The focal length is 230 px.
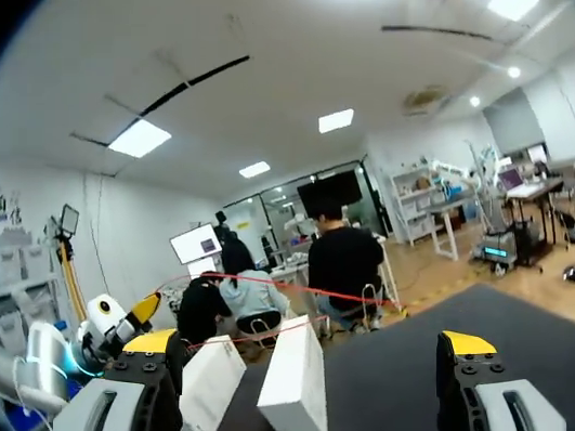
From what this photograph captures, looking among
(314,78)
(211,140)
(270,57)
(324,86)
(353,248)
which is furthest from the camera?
(211,140)

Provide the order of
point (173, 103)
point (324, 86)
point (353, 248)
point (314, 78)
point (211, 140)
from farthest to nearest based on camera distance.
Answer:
point (211, 140), point (324, 86), point (314, 78), point (173, 103), point (353, 248)

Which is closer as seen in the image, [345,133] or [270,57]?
[270,57]

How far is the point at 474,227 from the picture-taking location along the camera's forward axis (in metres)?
3.16

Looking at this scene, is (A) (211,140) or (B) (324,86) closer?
(B) (324,86)

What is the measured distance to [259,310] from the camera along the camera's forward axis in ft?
4.55

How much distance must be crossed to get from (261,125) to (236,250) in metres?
2.21

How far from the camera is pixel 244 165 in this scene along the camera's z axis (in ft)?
14.58

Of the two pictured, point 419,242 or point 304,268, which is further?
point 419,242

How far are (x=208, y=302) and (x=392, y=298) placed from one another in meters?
1.82

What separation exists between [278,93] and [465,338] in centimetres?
280.0

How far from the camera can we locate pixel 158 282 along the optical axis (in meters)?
2.86

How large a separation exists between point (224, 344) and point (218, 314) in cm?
154.6

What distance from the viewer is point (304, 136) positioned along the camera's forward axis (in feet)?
12.93

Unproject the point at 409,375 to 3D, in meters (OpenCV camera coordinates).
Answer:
(0.205, 0.272, 0.278)

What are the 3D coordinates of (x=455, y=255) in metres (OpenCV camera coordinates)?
(2.150, 0.468, 2.331)

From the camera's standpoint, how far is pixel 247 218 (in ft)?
18.20

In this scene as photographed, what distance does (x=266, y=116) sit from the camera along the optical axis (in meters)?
2.89

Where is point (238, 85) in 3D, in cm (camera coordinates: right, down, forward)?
(-52.5, -134.6, 204.7)

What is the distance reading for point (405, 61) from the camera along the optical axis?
205.0 centimetres

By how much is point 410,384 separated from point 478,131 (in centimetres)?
590.1

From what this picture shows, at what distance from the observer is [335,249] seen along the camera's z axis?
144.9cm

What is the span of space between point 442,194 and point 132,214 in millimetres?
5608
